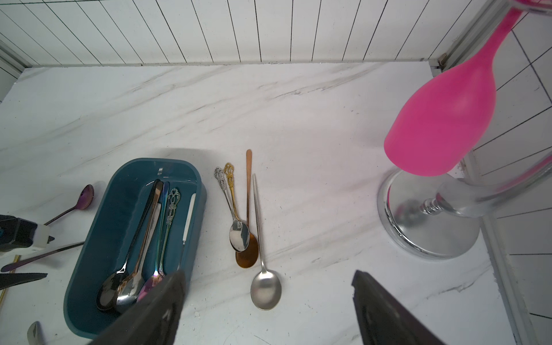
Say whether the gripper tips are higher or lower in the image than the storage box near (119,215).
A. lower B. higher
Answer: A. lower
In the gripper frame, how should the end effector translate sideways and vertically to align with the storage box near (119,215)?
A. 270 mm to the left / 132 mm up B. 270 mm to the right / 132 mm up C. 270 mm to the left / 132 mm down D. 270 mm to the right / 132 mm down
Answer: C. 270 mm to the left / 132 mm down
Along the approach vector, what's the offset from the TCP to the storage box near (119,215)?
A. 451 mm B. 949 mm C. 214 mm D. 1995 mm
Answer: C. 214 mm
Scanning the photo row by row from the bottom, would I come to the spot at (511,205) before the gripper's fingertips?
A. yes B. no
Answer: B. no
